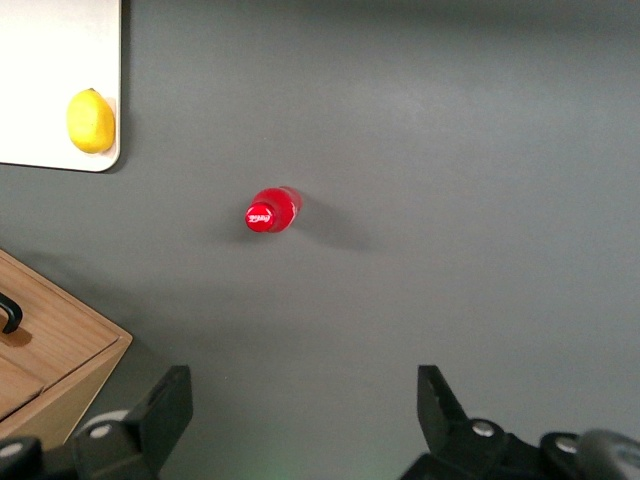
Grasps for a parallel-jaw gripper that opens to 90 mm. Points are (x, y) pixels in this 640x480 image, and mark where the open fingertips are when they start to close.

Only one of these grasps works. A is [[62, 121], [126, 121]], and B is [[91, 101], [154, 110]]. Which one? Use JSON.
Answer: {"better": "A", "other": "finger_hits_object"}

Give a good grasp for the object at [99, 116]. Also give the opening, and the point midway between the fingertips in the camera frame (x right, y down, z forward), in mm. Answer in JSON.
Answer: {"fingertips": [[63, 120], [125, 128]], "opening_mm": 86, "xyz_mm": [-316, -160, 525]}

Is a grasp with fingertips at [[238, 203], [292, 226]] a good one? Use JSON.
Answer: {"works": true}

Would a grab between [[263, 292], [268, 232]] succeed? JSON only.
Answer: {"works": false, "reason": "finger_hits_object"}

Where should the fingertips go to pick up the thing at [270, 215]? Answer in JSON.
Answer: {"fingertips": [[246, 197], [286, 233]]}

